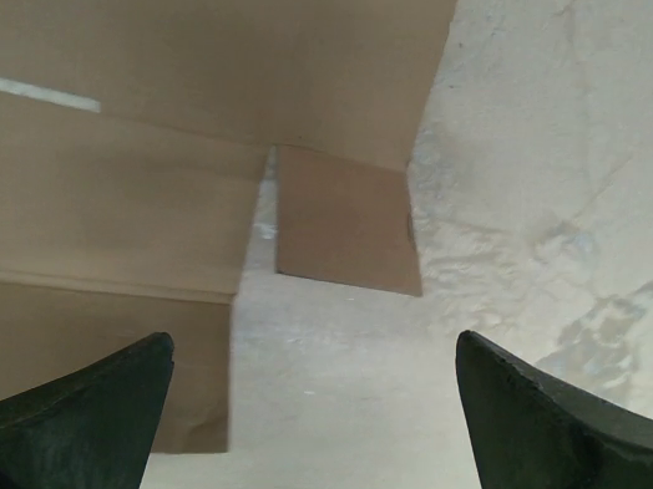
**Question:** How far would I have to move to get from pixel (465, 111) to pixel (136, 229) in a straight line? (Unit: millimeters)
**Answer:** 144 millimetres

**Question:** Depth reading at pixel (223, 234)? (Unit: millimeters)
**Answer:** 194 millimetres

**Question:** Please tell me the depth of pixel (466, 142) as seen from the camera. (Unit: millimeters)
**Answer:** 217 millimetres

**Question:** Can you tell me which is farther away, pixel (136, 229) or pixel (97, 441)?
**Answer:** pixel (136, 229)

